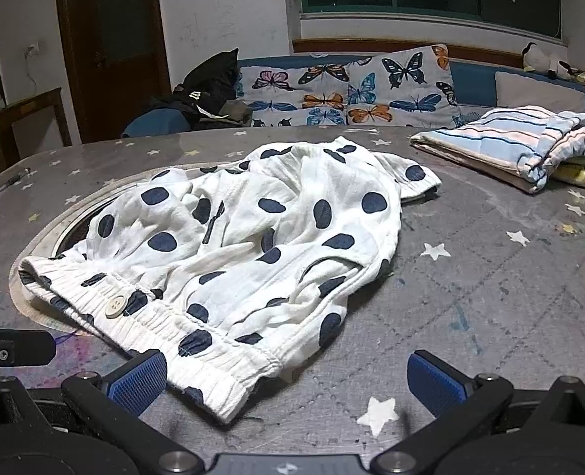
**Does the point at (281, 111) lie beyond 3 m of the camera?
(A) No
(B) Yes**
(A)

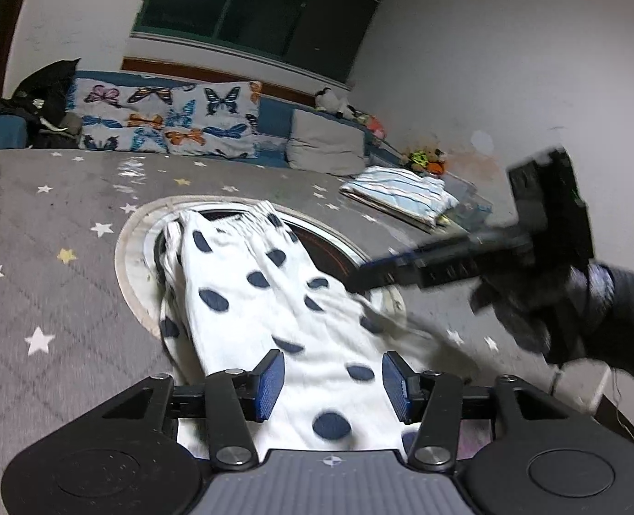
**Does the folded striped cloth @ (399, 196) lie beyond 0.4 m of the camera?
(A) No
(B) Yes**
(B)

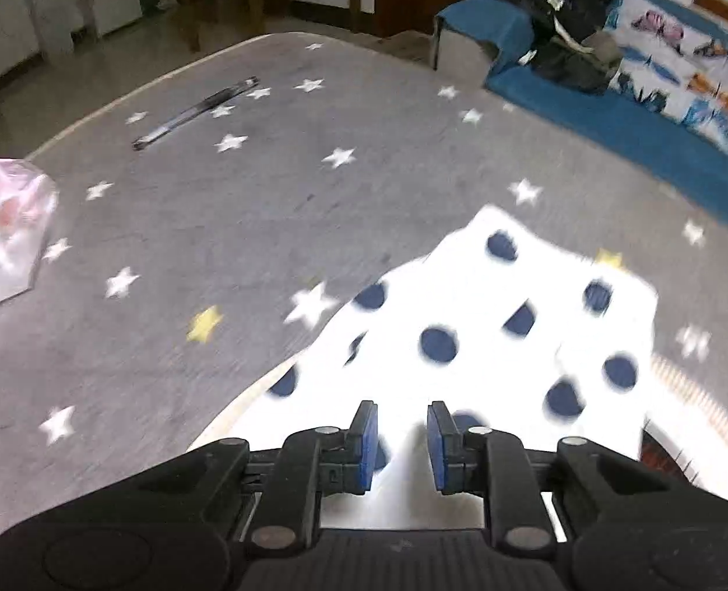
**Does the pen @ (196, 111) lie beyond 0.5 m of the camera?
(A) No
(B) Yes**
(A)

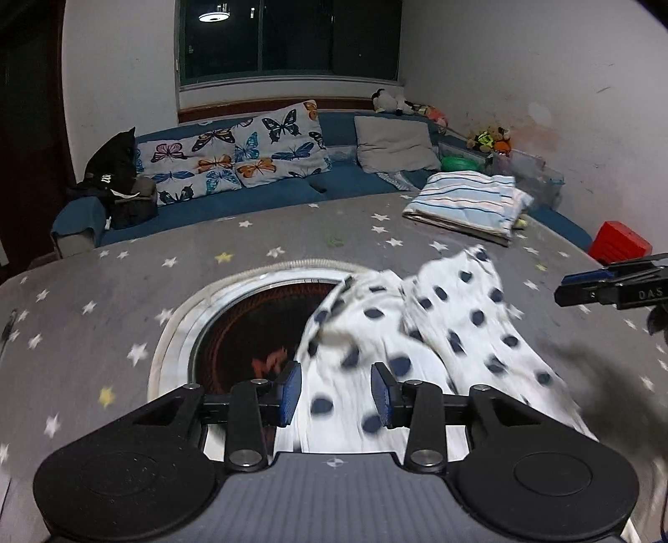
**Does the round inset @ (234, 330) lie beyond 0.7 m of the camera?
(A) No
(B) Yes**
(A)

